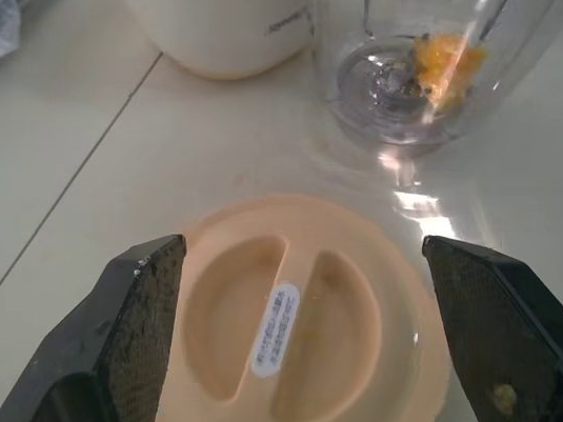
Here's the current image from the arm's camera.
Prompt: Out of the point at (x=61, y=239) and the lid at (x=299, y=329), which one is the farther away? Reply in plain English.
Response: That would be the point at (x=61, y=239).

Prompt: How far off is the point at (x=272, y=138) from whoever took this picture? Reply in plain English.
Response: 25.1 centimeters or so.

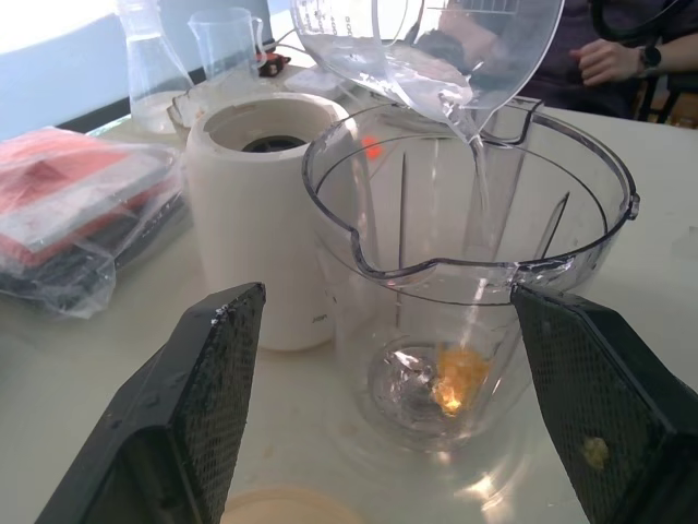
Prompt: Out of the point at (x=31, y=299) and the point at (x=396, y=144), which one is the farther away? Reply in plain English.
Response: That would be the point at (x=31, y=299).

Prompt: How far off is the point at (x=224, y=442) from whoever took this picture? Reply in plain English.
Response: 7.1 centimeters or so.

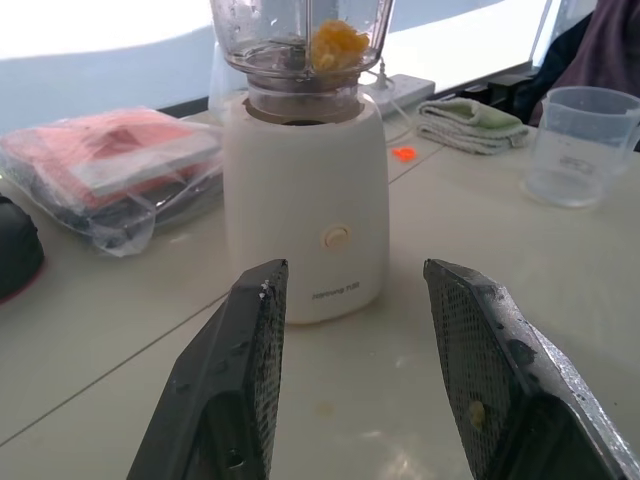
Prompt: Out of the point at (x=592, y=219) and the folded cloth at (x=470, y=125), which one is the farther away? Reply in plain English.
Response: That would be the folded cloth at (x=470, y=125).

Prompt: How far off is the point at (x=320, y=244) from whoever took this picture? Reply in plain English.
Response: 27.0 centimeters or so.

